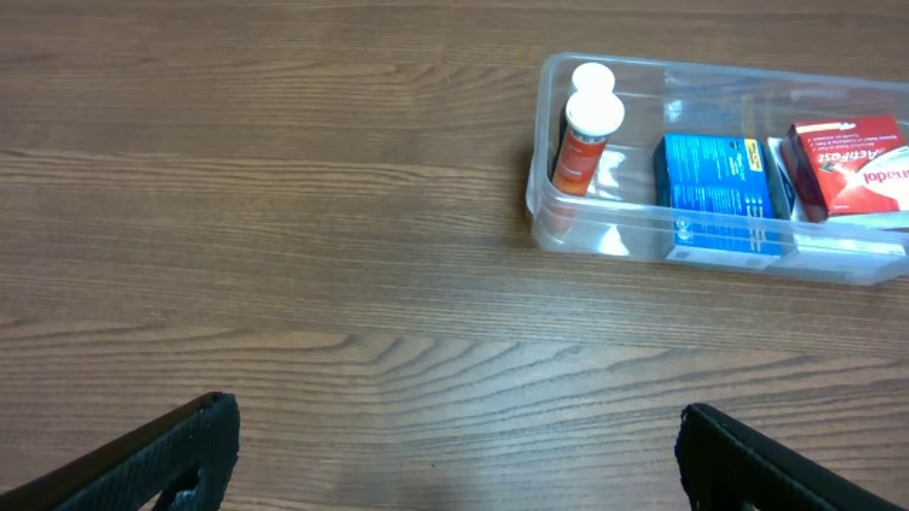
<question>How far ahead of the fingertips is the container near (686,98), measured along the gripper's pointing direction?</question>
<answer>32.1 cm</answer>
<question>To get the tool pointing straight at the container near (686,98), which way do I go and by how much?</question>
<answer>18.7 cm to the right / 2.4 cm up</answer>
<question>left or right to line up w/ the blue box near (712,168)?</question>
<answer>right</answer>
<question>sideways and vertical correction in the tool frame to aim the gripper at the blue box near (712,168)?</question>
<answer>21.6 cm to the right / 3.1 cm down</answer>
